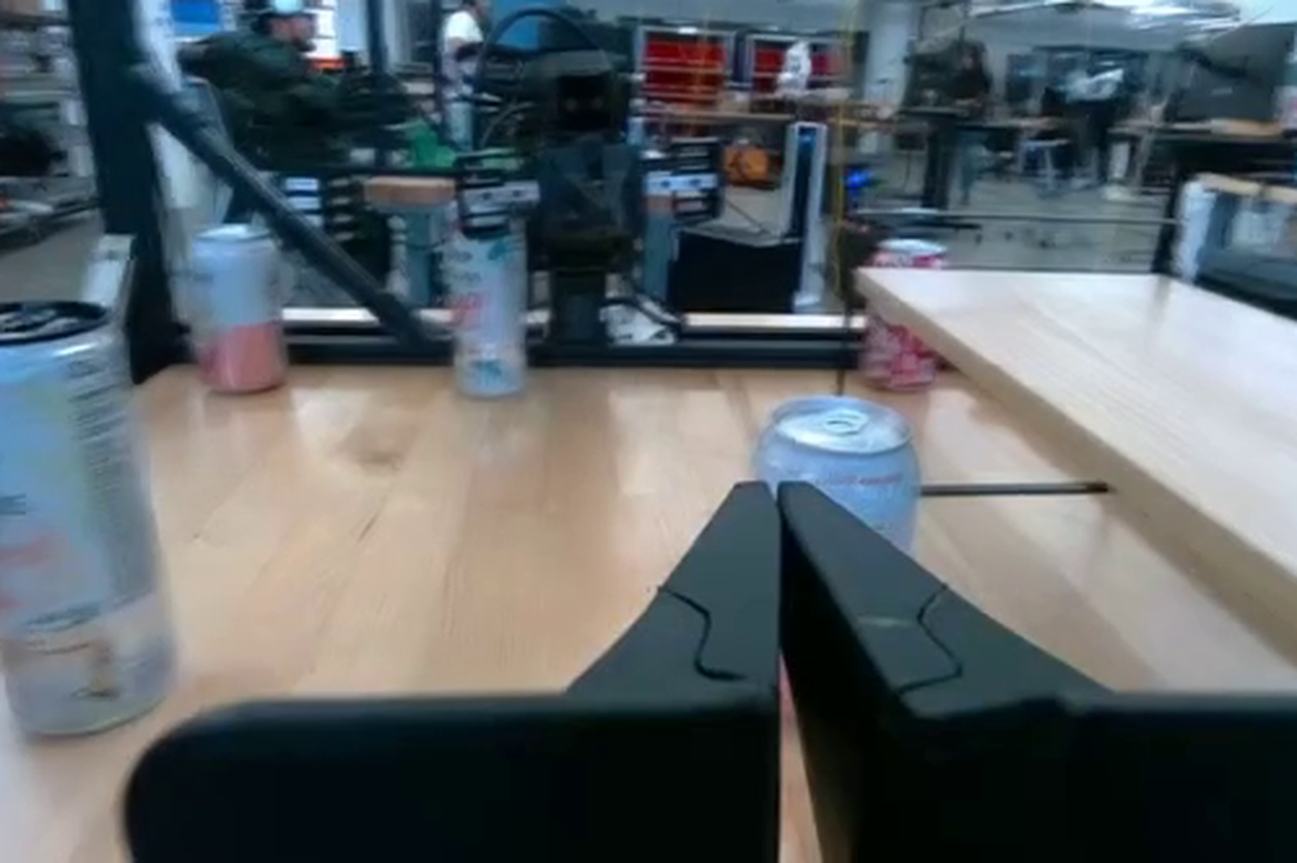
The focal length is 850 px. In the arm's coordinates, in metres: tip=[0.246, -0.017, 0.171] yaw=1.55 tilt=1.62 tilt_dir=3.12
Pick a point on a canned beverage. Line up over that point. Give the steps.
Canned beverage: pixel (19, 365)
Spot straight below the gripper: below the image
Error right in the image: about -0.222 m
Error up in the image: about 0.157 m
Image right, in the arm's axes = (cos(yaw), sin(yaw)) = (cos(1.55), sin(1.55)) = (0.021, 1.000)
Image up, in the arm's axes = (-sin(yaw), cos(yaw)) = (-1.000, 0.021)
Move = error right * image right + error up * image up = -0.222 * (0.021, 1.000) + 0.157 * (-1.000, 0.021) = (-0.162, -0.219) m
Goal = tip + move = (0.246, -0.017) + (-0.162, -0.219) = (0.084, -0.236) m
Distance to move = sqrt((-0.162)^2 + (-0.219)^2) = 0.272 m
Already lined up (within 0.02 m)? 0.272 >= 0.02, so no
